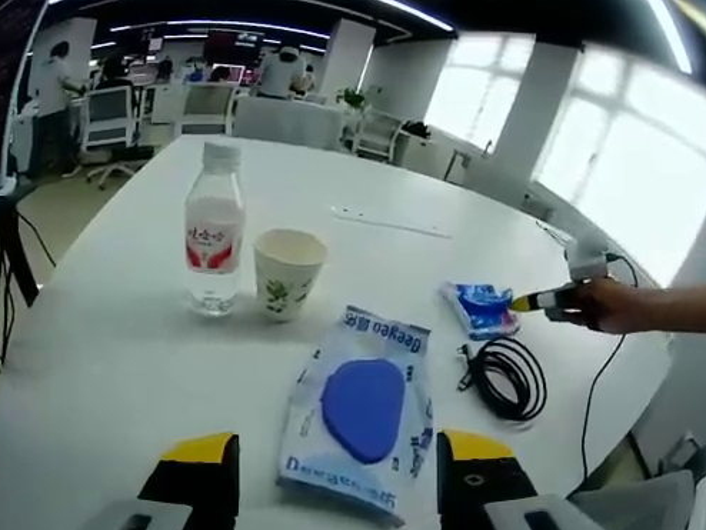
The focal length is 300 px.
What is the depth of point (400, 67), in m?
4.158
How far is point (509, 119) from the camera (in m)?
2.416
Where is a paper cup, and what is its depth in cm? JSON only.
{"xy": [293, 277], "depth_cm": 28.0}
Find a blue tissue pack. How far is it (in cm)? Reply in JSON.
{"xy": [480, 306], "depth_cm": 41.9}
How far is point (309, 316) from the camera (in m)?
0.341
